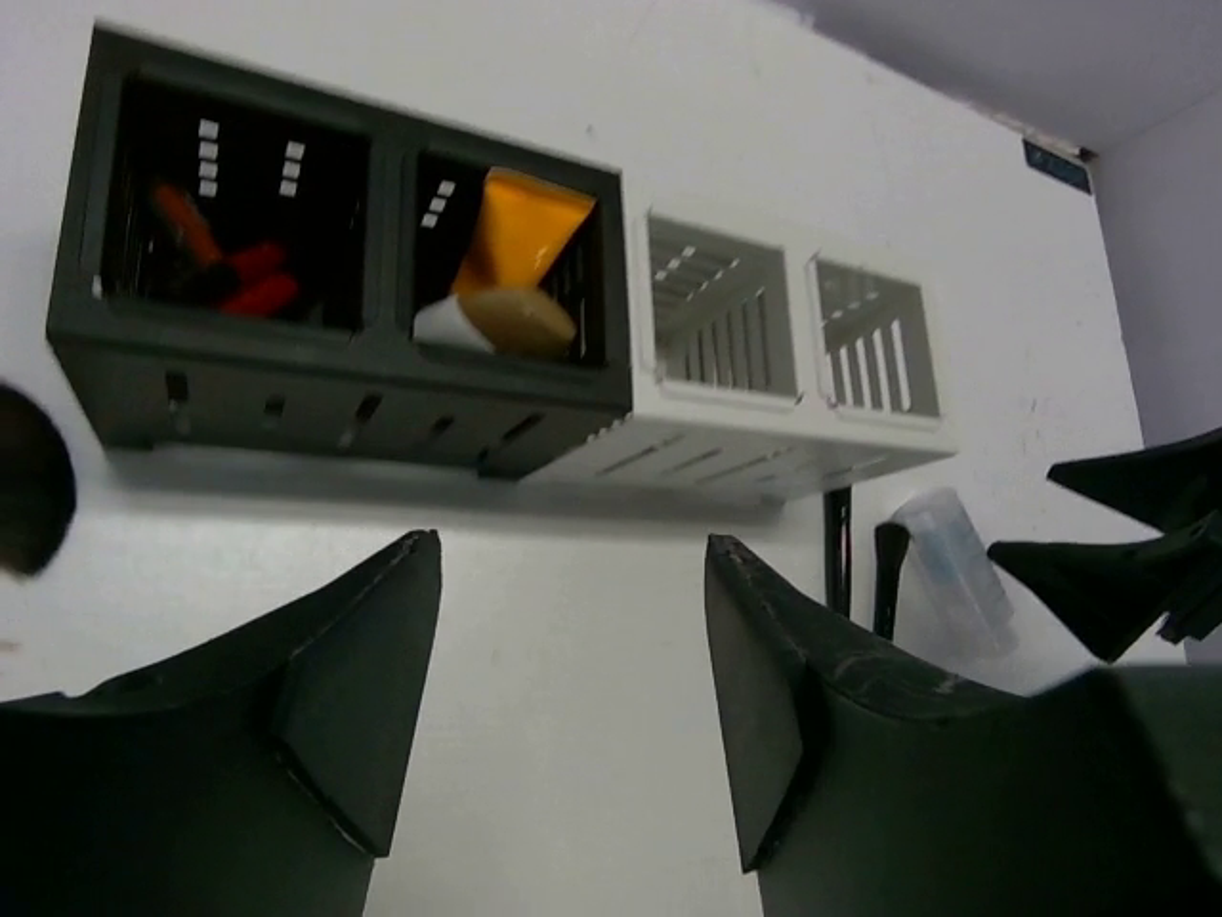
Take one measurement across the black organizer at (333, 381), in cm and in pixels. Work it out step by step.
True size ≈ 18.6 cm
Opposite edges: (61, 230), (626, 321)
Apparent size = √((626 − 61)² + (321 − 230)²) = 572 px
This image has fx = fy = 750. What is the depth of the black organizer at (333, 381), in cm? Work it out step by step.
Depth = focal length × true size ÷ apparent size = 750 × 18.6 ÷ 572 = 24.4 cm
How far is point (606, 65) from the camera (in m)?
0.498
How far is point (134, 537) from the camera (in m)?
0.317
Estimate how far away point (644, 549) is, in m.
0.430
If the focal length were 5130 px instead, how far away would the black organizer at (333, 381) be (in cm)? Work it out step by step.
Depth = focal length × true size ÷ apparent size = 5130 × 18.6 ÷ 572 = 166.8 cm
